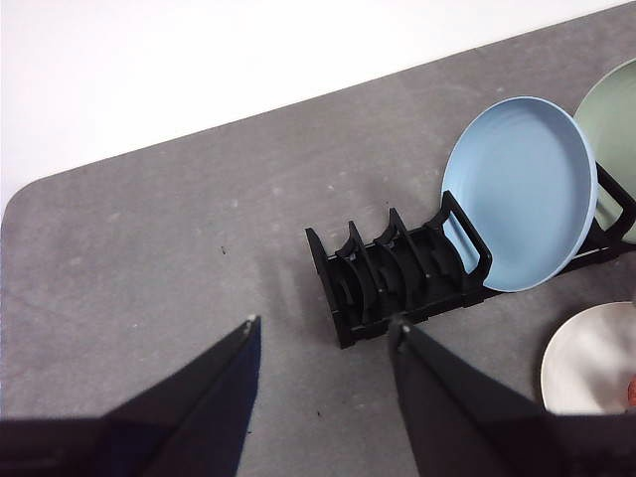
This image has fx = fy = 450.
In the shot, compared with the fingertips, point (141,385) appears lower.
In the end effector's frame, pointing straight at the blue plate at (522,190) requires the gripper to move down.
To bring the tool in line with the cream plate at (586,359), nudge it right.
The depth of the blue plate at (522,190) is 19.0 in.
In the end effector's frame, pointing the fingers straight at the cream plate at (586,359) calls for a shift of 10.3 in right and 7.9 in down.
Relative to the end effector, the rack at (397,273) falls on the right.
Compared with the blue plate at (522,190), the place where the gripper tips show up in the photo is lower.
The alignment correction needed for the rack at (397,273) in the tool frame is 3.4 in right and 6.0 in down.
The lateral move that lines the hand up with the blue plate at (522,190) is 8.2 in right.
